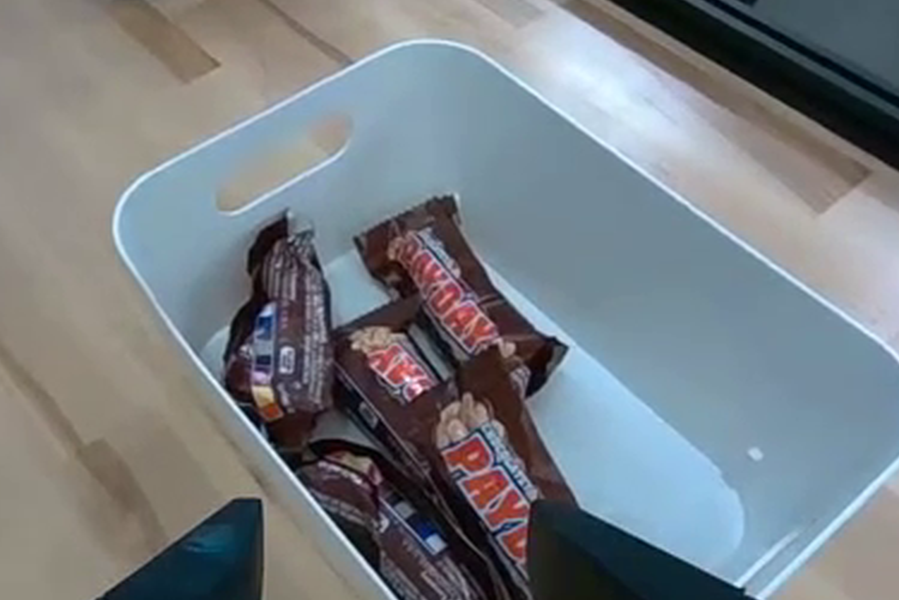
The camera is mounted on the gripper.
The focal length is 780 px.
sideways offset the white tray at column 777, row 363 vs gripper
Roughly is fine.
Right: 11 cm
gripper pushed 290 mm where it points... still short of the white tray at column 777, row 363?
No
